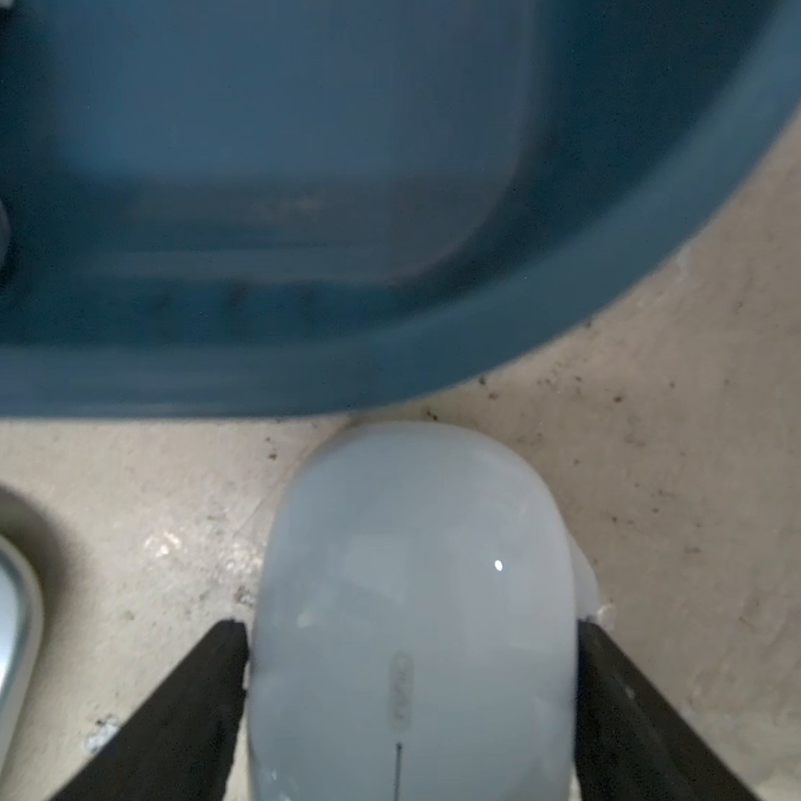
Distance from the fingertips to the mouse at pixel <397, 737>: twenty-two millimetres.
